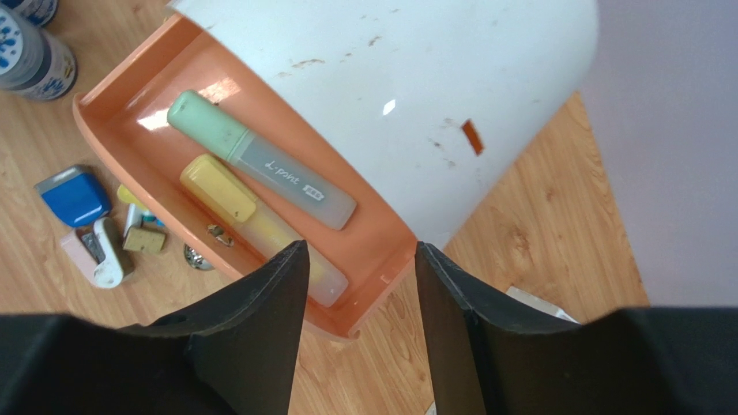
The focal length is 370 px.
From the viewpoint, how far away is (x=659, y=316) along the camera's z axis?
1.31 inches

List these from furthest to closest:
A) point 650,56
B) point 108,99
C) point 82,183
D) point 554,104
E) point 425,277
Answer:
1. point 650,56
2. point 82,183
3. point 554,104
4. point 108,99
5. point 425,277

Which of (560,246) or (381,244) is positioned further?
(560,246)

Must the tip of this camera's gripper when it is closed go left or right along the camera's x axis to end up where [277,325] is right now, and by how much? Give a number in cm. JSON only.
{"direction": "left", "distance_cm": 2.1}

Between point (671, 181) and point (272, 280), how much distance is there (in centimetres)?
48.6

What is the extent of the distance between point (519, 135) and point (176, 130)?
0.634ft

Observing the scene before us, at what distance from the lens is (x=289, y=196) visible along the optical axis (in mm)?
218

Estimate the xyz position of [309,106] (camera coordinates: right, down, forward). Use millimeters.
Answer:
(-23, -42, 157)

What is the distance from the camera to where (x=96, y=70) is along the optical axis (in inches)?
14.25

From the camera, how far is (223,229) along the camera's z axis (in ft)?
0.678

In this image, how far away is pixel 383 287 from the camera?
223 mm

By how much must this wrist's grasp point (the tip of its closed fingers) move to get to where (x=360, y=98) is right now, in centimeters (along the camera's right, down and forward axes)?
(-0.1, -6.4, 1.3)

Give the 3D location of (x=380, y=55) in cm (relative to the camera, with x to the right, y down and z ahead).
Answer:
(0.7, -6.7, 16.3)

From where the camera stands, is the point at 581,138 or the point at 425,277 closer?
the point at 425,277

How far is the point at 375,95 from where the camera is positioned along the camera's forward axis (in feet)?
0.537

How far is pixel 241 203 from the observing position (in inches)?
8.33

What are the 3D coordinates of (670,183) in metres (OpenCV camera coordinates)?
(0.345, -0.026, 0.415)

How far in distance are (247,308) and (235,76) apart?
171 mm

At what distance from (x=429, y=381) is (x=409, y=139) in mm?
381

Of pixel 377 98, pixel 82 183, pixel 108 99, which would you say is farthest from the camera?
pixel 82 183

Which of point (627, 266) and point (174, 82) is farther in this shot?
point (627, 266)

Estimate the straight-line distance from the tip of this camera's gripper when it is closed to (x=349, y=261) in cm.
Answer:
9.2

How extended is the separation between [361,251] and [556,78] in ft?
0.495

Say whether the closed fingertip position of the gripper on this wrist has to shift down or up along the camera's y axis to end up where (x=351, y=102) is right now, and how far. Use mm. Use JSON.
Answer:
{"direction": "up", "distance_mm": 62}

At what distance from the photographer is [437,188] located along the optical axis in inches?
7.27

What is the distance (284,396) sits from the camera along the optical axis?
102 millimetres

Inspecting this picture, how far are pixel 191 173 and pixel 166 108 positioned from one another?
40 mm
